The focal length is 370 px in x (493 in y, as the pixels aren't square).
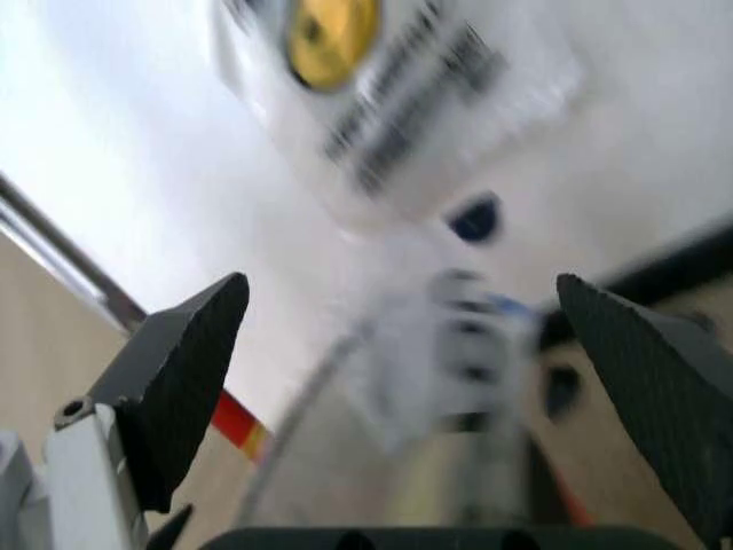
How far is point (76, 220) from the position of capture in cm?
82.4

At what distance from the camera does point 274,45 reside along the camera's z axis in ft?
1.34

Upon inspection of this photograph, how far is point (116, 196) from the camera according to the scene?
712 millimetres

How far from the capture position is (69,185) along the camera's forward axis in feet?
2.50

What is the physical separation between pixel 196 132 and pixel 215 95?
7.2 centimetres

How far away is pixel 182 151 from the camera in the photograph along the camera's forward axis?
0.57 m

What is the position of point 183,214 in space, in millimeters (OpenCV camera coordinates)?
(-320, -84, 658)

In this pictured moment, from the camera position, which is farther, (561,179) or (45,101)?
(45,101)

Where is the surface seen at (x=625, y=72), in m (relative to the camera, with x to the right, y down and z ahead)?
(0.222, -0.130, 0.310)

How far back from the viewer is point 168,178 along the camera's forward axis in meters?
0.62

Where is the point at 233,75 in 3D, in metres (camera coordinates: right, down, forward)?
(-0.162, -0.189, 0.459)

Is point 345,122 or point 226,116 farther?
point 226,116

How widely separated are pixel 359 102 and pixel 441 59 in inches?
3.79

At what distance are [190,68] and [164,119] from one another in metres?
0.10

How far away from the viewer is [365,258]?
0.54m

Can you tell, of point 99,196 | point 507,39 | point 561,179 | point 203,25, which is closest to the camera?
point 507,39

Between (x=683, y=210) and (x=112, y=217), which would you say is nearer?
(x=683, y=210)

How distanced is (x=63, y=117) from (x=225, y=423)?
64.3 cm

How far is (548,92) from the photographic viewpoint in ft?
1.07

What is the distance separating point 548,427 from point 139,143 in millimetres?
691

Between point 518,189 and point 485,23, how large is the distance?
0.14m

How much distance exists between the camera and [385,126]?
40.7 centimetres

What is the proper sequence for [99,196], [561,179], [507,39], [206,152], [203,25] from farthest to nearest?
[99,196] > [206,152] > [203,25] > [561,179] > [507,39]
